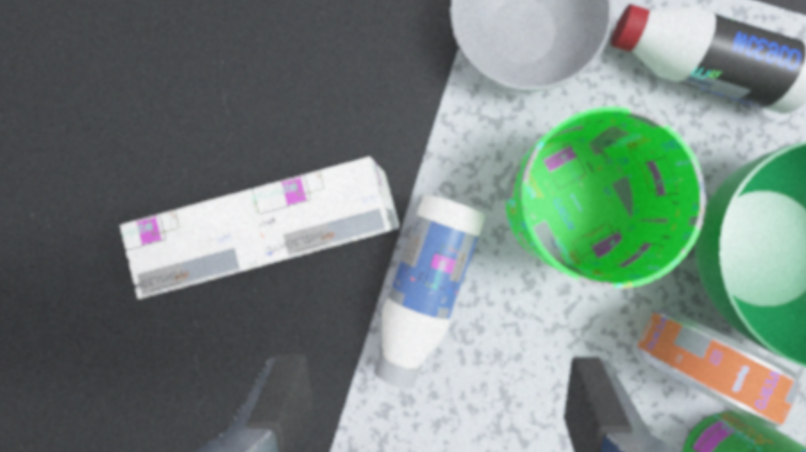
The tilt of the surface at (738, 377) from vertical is 75°.
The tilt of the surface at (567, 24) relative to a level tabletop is 29°.
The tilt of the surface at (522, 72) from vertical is 59°.
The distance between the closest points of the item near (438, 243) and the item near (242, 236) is 1.0 centimeters.
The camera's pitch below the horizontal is 86°.
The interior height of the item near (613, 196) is 8.1 centimeters.
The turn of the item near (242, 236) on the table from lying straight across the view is 15°.
